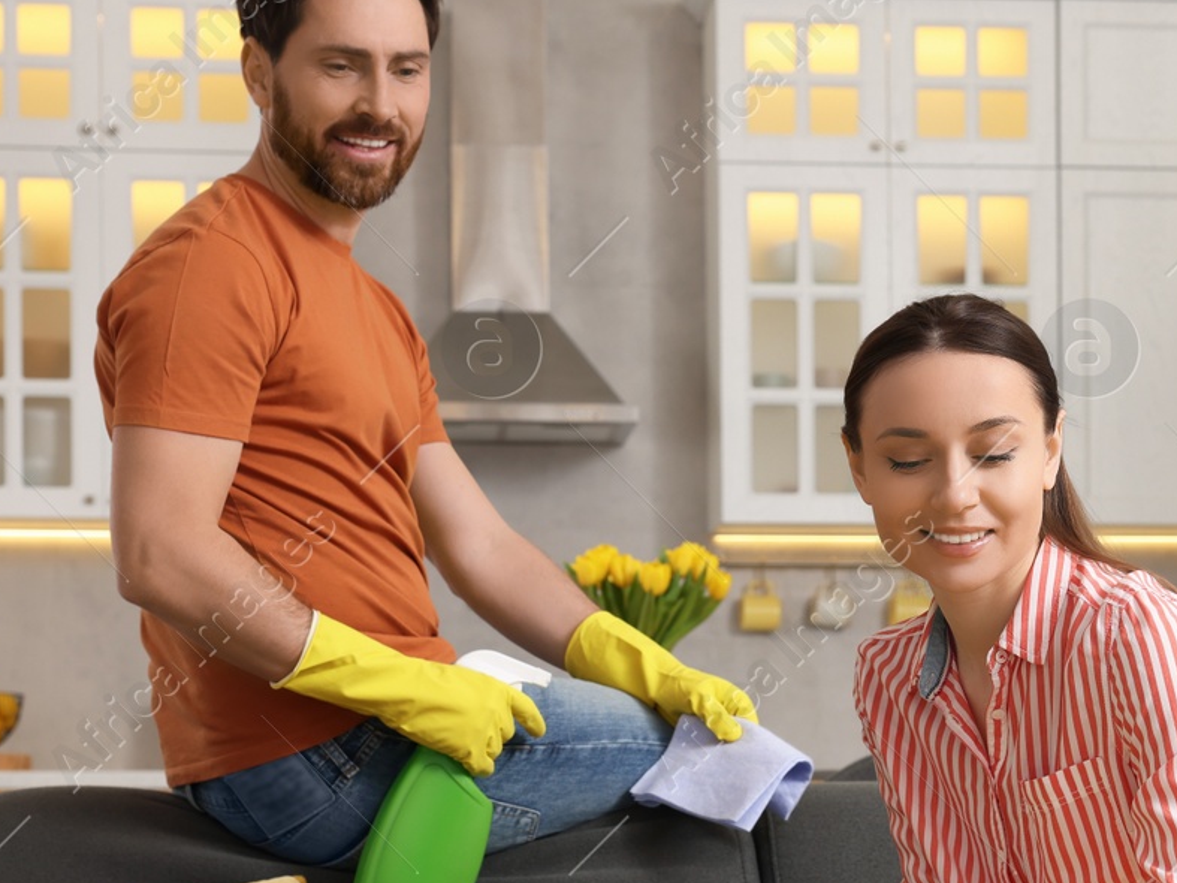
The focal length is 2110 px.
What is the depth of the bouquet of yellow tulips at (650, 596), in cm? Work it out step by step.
Endpoints: (575, 581), (732, 581)
Real span ~ 24.3 cm
Span in the image = 732 - 575 = 157 px
Distance = focal length * real span / span in the image = 2110 * 24.3 / 157 = 326.6 cm
